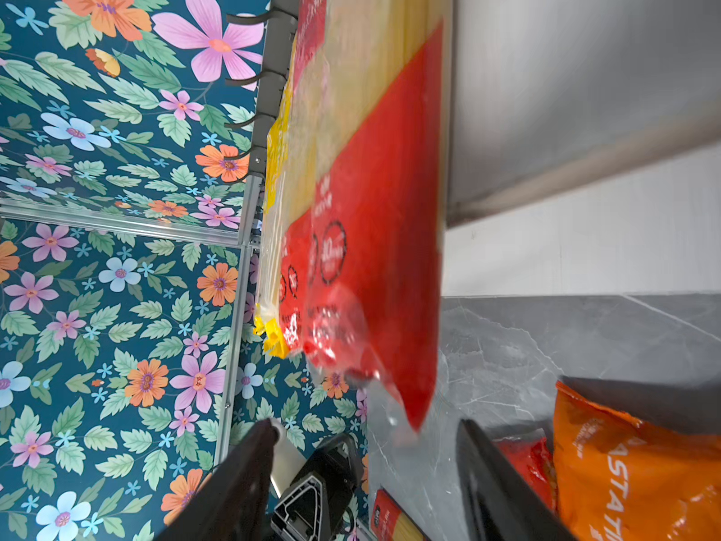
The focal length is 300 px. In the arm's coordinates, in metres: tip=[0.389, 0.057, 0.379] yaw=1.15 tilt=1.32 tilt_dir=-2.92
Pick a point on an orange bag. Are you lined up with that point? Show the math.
Orange bag: at (649, 483)
Where the gripper would land, going straight down: right of the image
Offset right in the image ≈ -0.085 m
Offset up in the image ≈ -0.043 m
Image right, in the arm's axes = (cos(yaw), sin(yaw)) = (cos(1.15), sin(1.15)) = (0.408, 0.913)
Image up, in the arm's axes = (-sin(yaw), cos(yaw)) = (-0.913, 0.408)
Move = offset right × image right + offset up × image up = -0.085 × (0.408, 0.913) + (-0.043) × (-0.913, 0.408) = (0.005, -0.095) m
New position = tip + move = (0.389, 0.057) + (0.005, -0.095) = (0.394, -0.038) m
Distance to move = √(0.005² + (-0.095)²) = 0.095 m
Lined up (within 0.02 m)? 0.095 ≥ 0.02, so no
